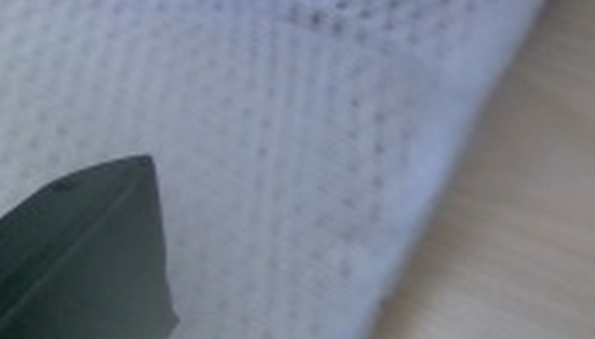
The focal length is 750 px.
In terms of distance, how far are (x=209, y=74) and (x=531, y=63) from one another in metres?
0.087

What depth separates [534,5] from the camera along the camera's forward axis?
0.188 m

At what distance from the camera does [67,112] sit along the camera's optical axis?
219 millimetres

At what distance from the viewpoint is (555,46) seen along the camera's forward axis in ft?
0.653

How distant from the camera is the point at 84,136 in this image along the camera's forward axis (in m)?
0.214

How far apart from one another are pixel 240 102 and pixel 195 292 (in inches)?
1.97

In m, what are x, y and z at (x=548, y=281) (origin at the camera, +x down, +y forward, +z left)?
(0.026, 0.165, -0.057)

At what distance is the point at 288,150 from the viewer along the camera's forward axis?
0.192 meters

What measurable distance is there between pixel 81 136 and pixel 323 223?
73mm

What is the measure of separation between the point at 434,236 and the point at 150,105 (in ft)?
0.277

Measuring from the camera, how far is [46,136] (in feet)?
0.708

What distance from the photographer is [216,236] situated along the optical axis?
0.189 m

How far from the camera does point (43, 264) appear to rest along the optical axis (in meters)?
0.075

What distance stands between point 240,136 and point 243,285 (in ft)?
0.127

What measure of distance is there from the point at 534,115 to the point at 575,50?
25mm

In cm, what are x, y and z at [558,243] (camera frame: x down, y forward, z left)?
(1.8, 16.9, -6.1)

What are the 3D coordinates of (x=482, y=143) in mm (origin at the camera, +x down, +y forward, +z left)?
(-7, 190, -48)

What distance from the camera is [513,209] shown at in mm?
178
